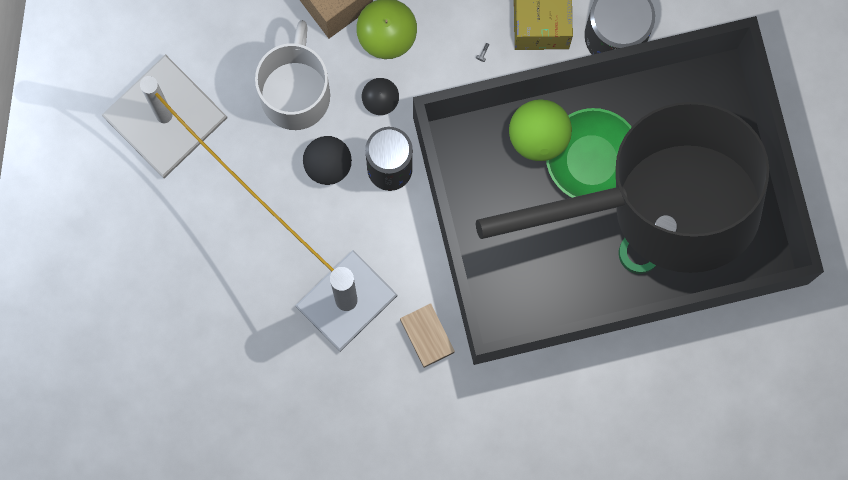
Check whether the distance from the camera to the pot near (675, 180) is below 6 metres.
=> yes
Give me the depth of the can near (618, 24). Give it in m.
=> Around 3.00 metres.
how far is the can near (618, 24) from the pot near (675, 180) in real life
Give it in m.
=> The distance is about 0.19 metres.
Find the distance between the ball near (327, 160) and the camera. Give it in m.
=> Roughly 3.03 metres from the viewpoint.
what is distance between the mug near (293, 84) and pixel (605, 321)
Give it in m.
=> ~0.47 metres
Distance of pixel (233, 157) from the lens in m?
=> That's 3.09 metres.
